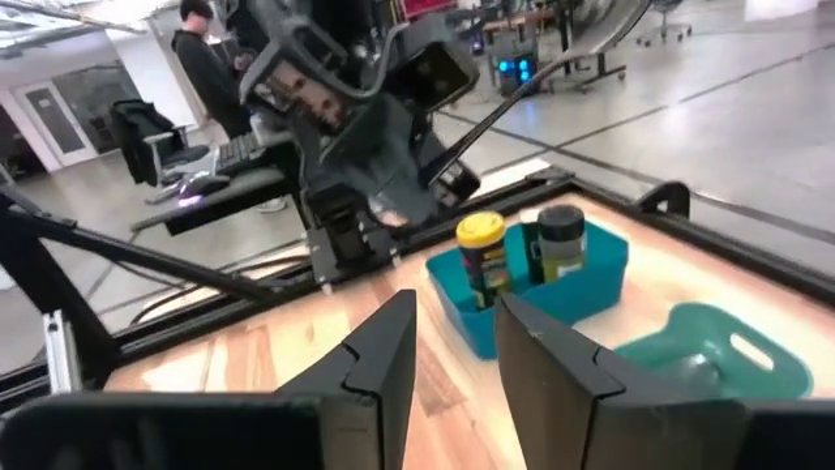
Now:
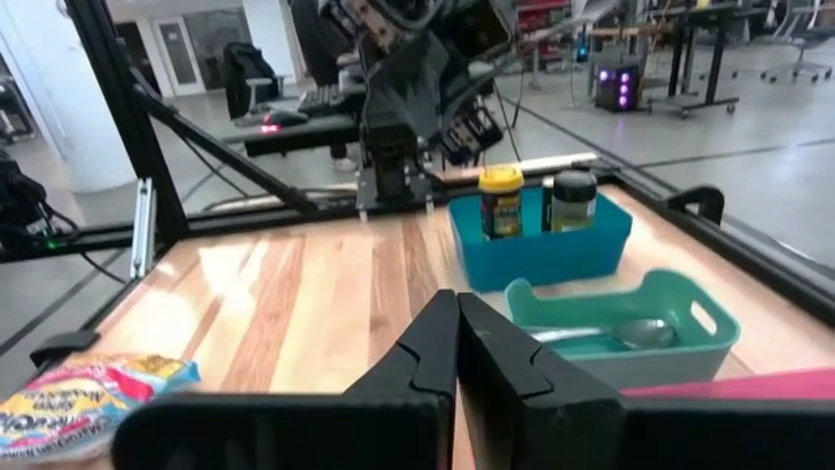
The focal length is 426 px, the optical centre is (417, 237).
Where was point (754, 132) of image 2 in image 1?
[645, 95]
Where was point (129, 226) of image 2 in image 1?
[40, 370]
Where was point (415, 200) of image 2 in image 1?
[379, 257]
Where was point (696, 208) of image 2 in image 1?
[664, 205]
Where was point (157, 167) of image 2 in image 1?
[65, 295]
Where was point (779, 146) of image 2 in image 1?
[667, 105]
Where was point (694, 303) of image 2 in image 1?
[734, 335]
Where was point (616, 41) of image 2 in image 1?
[504, 31]
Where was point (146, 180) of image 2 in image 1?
[54, 314]
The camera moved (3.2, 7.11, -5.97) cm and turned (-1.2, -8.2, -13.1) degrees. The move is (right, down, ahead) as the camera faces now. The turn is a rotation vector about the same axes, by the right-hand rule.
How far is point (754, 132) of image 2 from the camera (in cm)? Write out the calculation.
In image 1: (645, 95)
Lens distortion: small
Without the rotation = (645, 95) rotated by (1.2, 8.2, 13.1) degrees = (764, 139)
Parallax in x = 764 - 754 = 10 px
Pixels from centre = 764 - 417 = 347 px
Depth = (focal length * move right - pixels from centre * move ahead) / parallax = (426 * 3.2 - 347 * (-5.97)) / 10 = (1363.2 - (-2071.59)) / 10 = 3434.79 / 10 = 343.5 cm
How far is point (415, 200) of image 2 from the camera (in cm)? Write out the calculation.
In image 1: (379, 257)
Lens distortion: small
Without the rotation = (379, 257) rotated by (1.2, 8.2, 13.1) degrees = (437, 246)
Parallax in y = 246 - 200 = 46 px
Pixels from centre = 246 - 237 = 9 px
Depth = (focal length * move down - pixels from centre * move ahead) / parallax = (426 * 7.11 - 9 * (-5.97)) / 46 = (3028.86 - (-53.73)) / 46 = 3082.59 / 46 = 67.0 cm
